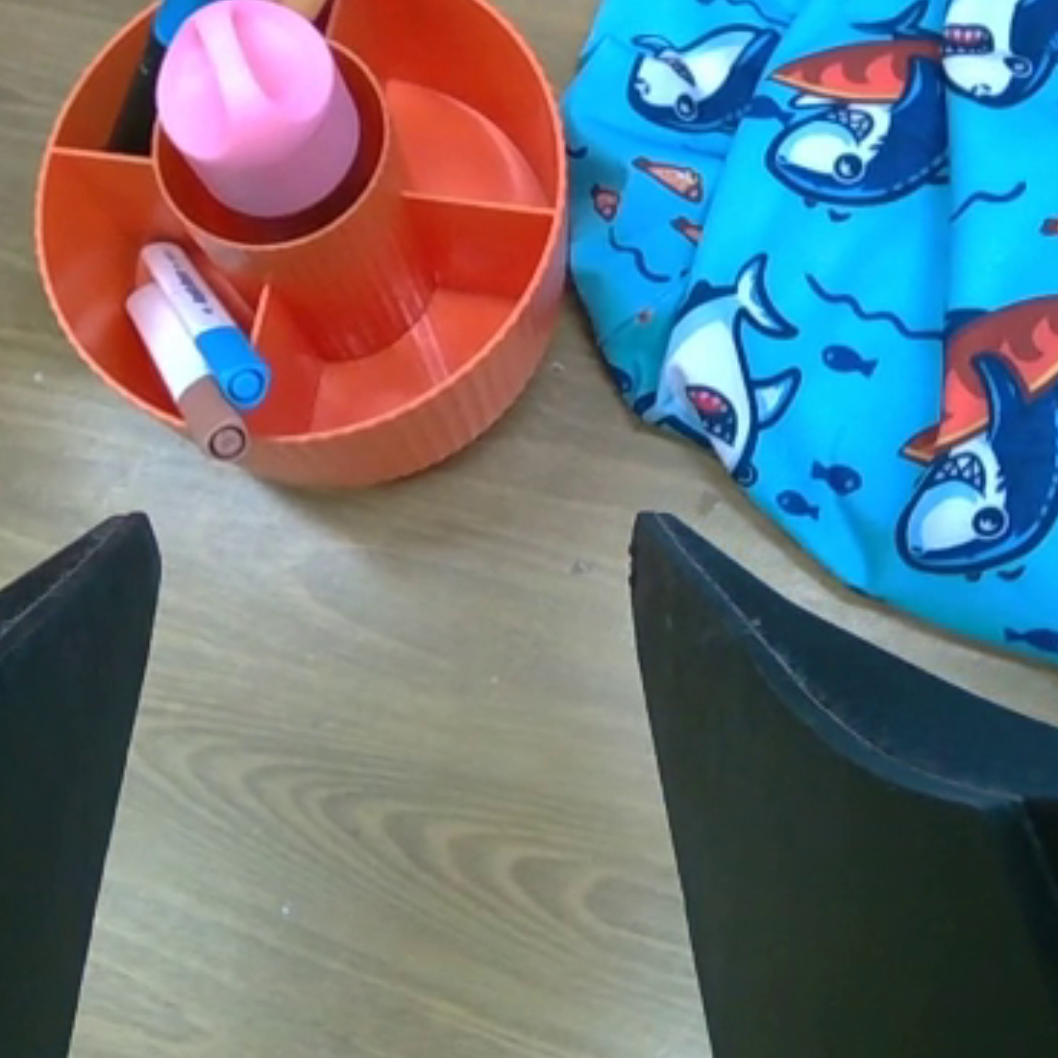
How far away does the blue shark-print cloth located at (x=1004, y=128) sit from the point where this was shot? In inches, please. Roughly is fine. 13
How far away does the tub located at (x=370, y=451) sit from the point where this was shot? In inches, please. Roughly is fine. 12
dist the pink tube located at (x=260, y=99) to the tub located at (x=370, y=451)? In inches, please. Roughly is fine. 4
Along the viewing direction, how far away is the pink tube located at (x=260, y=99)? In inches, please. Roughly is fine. 10
